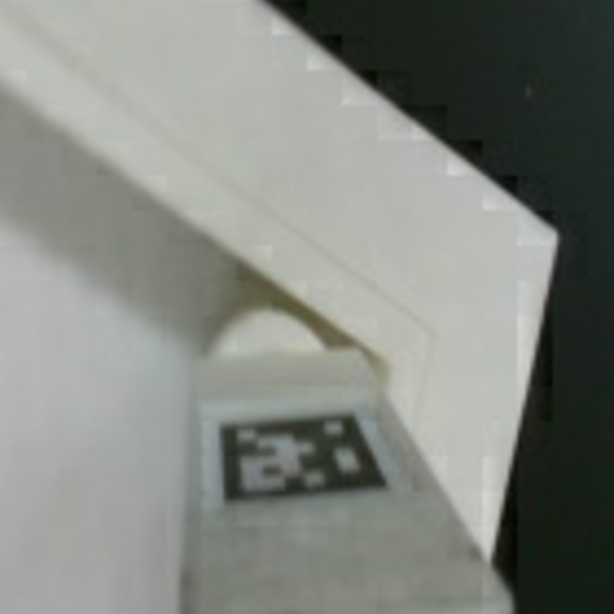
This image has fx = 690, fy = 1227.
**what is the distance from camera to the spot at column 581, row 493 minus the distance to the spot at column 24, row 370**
2.3 centimetres.

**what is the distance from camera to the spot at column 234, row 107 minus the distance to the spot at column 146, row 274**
-2.2 centimetres.

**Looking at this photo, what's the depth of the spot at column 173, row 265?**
15.4 centimetres.

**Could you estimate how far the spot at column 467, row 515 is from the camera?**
13.9 centimetres.

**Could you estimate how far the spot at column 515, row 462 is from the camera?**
17.1 centimetres.

